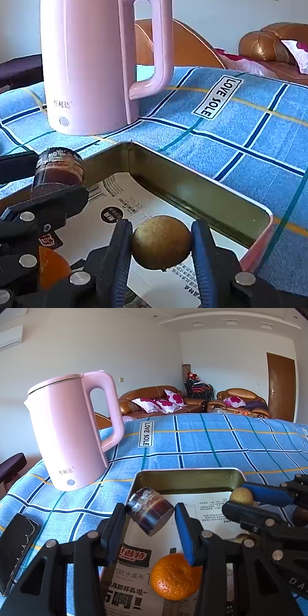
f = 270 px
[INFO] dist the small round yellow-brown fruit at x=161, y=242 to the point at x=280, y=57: 2336 millimetres
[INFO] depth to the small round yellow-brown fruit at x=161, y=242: 107 millimetres
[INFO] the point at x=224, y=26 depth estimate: 2228 millimetres
